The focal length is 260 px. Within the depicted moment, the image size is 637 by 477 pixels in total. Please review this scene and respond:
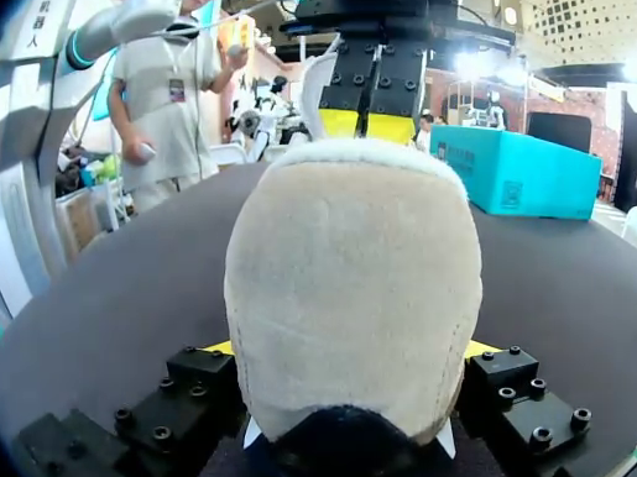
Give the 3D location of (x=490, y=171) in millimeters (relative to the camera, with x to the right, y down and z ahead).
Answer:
(272, -111, 342)

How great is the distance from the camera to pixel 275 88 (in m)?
2.90

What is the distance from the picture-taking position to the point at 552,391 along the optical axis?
85 mm

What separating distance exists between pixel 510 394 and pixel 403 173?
0.07 m

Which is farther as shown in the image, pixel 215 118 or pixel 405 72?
pixel 215 118

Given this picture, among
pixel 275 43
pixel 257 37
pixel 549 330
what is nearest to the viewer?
pixel 549 330

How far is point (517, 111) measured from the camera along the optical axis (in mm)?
3969

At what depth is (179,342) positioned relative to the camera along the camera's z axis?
15.4cm

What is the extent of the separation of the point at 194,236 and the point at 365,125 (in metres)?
0.28

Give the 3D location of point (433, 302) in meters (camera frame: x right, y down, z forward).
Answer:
(0.025, 0.014, 0.051)

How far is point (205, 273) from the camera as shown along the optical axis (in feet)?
0.78

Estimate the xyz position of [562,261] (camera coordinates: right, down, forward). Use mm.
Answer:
(287, 27, 208)

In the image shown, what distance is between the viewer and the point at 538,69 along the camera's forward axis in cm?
335.8

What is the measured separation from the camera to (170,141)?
78.9 centimetres

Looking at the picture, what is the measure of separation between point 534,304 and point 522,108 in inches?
250.59

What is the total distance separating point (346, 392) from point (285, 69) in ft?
23.37

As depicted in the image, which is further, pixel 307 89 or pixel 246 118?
pixel 246 118

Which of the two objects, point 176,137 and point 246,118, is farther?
point 246,118

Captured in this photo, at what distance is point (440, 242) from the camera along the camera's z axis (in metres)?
0.05

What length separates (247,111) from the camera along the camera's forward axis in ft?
10.87

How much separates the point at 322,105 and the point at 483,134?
1.252 feet

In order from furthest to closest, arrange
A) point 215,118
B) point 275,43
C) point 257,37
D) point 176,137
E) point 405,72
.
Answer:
point 275,43, point 257,37, point 215,118, point 176,137, point 405,72

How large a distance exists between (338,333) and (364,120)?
0.10m
